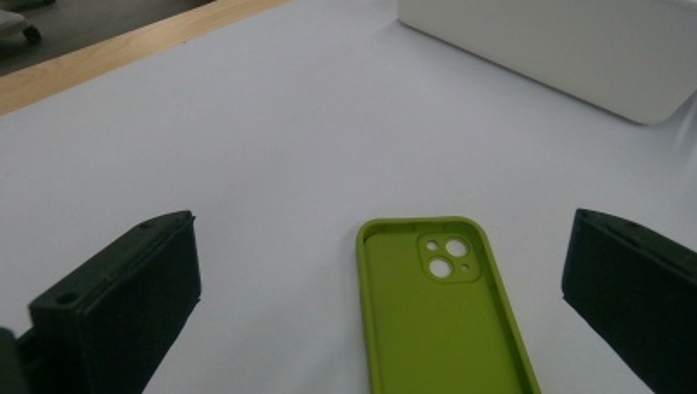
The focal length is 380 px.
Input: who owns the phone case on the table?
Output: can't tell from the photo
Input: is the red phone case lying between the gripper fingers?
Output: There's a phone case between the fingers, but it's green, not red.
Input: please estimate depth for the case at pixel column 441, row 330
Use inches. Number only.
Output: 7.6
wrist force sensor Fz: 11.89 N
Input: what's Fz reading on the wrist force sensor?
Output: Fz is reading 11.89 N.
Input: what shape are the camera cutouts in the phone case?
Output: round holes
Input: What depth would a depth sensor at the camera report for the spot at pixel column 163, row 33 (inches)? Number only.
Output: 15.8
